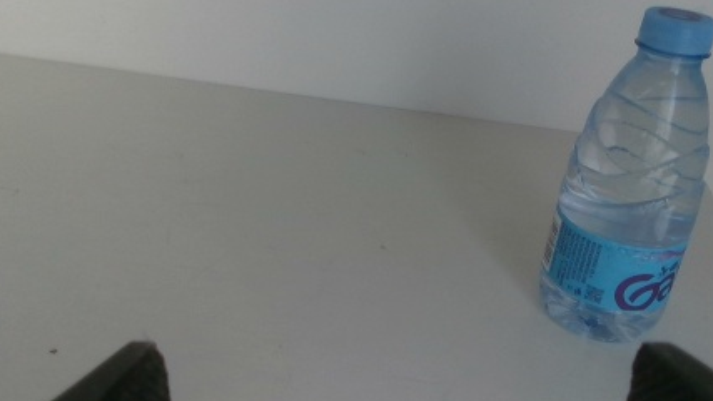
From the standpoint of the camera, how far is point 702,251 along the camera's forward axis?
0.489 metres

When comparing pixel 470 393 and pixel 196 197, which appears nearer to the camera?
pixel 470 393

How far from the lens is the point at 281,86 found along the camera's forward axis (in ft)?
2.123

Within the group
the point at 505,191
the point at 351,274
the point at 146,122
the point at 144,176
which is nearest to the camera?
the point at 351,274

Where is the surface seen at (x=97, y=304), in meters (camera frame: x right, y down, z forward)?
(-0.129, 0.052, 0.376)

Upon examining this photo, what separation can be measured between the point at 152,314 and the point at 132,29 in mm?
342

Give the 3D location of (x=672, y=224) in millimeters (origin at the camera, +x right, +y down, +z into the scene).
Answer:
(145, 11, 349)

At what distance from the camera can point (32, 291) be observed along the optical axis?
380 millimetres

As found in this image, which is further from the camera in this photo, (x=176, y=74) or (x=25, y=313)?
(x=176, y=74)

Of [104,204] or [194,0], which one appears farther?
[194,0]

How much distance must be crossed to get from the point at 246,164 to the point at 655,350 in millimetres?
437

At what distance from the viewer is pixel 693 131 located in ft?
1.108

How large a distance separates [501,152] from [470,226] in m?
0.129

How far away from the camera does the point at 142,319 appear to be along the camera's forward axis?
1.210 ft

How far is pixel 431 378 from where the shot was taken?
35.4 cm

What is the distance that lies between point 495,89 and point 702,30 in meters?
0.312

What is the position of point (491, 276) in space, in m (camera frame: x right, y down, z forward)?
(0.078, 0.044, 0.435)

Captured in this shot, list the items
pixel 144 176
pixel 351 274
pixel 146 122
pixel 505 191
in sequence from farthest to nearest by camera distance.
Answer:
1. pixel 146 122
2. pixel 505 191
3. pixel 144 176
4. pixel 351 274

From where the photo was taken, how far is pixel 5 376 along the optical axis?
0.326 m

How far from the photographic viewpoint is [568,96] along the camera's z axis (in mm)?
623

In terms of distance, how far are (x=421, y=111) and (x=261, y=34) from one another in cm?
15.0

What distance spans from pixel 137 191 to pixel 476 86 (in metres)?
0.295

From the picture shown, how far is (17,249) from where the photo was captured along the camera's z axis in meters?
0.410
